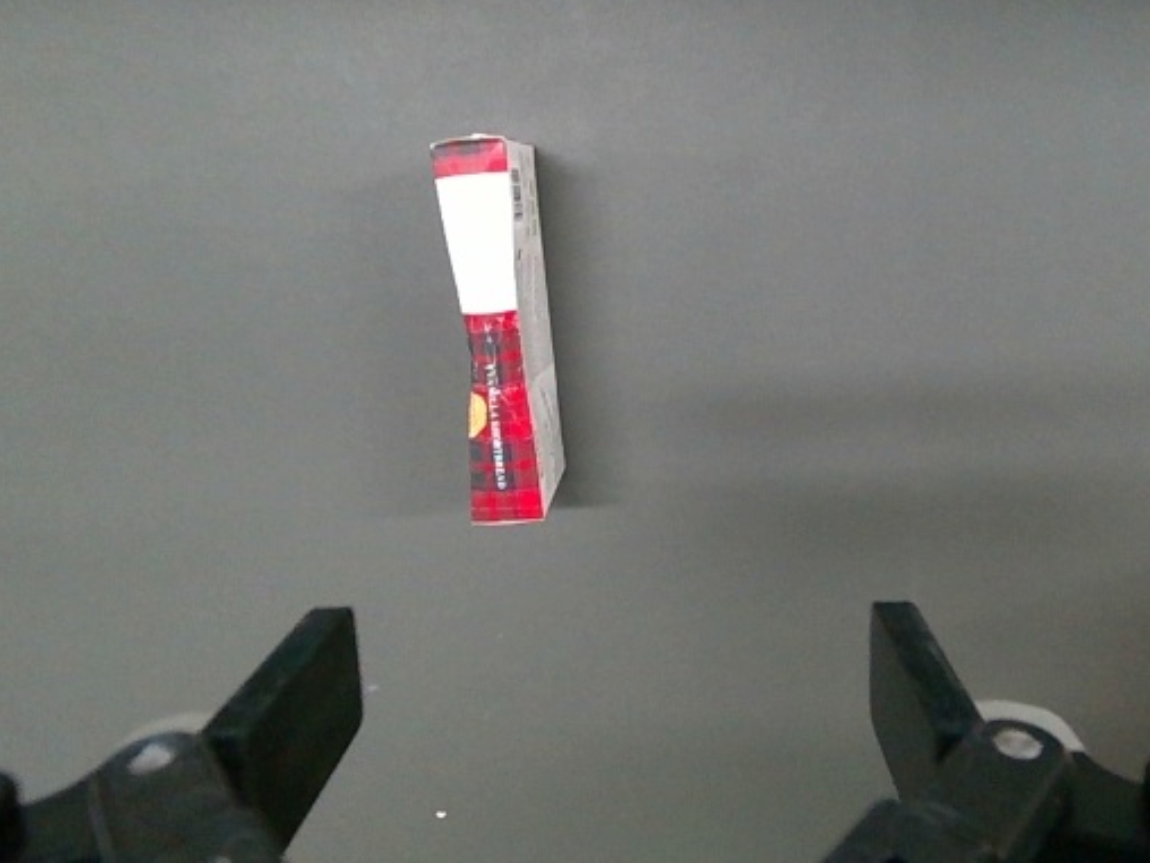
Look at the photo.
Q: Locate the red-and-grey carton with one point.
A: (496, 331)
